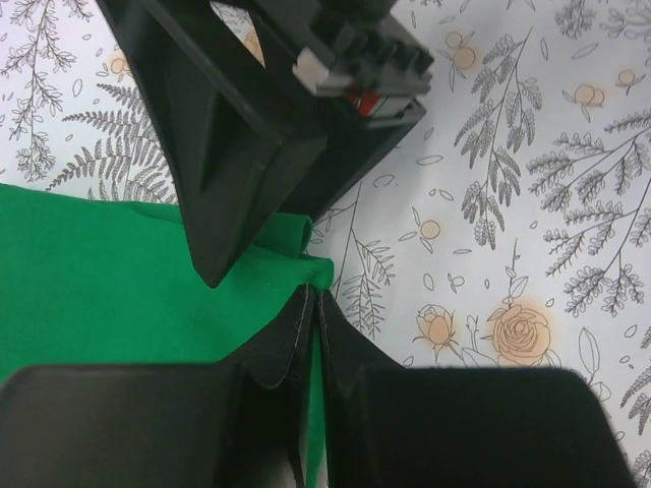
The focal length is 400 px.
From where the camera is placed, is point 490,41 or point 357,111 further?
point 490,41

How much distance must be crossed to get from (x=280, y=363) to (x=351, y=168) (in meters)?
0.102

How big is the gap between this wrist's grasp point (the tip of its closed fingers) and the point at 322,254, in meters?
0.054

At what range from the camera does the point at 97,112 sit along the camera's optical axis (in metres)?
0.224

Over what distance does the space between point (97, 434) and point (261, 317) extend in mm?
152

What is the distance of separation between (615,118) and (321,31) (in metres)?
0.172

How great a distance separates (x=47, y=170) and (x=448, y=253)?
0.737 feet

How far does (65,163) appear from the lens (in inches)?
8.81

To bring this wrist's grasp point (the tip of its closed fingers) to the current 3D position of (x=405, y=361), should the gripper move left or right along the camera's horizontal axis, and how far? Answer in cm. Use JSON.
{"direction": "right", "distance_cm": 4.4}

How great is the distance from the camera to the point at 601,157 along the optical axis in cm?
18.8

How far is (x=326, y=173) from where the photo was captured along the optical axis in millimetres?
168

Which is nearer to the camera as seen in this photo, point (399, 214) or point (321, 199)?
point (321, 199)

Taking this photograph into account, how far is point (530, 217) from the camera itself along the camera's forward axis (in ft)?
0.624

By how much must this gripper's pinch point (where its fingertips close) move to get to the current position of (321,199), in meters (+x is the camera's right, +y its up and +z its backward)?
(0.003, 0.039, -0.024)

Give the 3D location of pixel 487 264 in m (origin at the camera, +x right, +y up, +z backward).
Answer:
(0.082, -0.008, -0.191)

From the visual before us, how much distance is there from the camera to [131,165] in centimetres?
21.8

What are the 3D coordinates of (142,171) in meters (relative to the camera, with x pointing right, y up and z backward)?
(-0.095, 0.042, -0.217)

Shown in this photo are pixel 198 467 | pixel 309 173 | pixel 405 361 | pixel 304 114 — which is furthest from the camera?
pixel 405 361

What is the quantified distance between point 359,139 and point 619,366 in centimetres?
15.7

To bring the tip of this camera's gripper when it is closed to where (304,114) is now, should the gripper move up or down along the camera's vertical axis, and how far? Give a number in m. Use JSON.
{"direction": "up", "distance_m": 0.053}

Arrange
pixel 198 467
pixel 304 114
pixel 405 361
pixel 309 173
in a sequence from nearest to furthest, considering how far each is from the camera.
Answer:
1. pixel 198 467
2. pixel 304 114
3. pixel 309 173
4. pixel 405 361

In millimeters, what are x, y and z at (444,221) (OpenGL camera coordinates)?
(62, 13, -195)

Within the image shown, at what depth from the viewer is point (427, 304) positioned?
0.193 meters

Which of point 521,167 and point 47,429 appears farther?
point 521,167

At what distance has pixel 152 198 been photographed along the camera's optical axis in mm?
215

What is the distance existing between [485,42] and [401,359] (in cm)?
16.4

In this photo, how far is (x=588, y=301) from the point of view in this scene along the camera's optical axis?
0.184m
